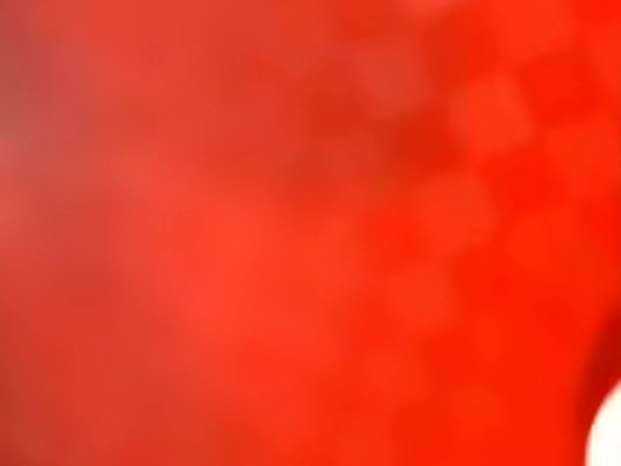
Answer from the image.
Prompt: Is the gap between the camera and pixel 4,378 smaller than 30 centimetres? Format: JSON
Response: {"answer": true}

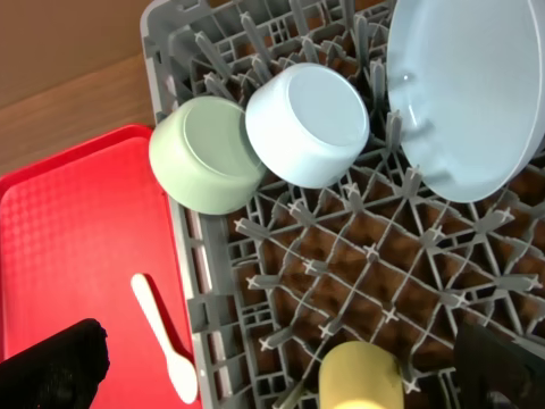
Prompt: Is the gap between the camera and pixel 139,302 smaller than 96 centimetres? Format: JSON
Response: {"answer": true}

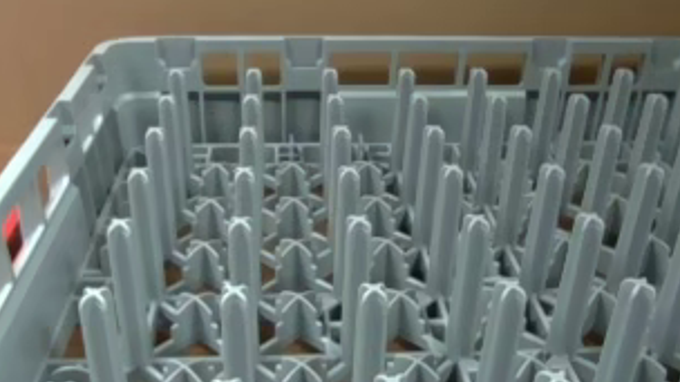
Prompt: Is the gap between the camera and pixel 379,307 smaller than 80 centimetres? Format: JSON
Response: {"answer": true}

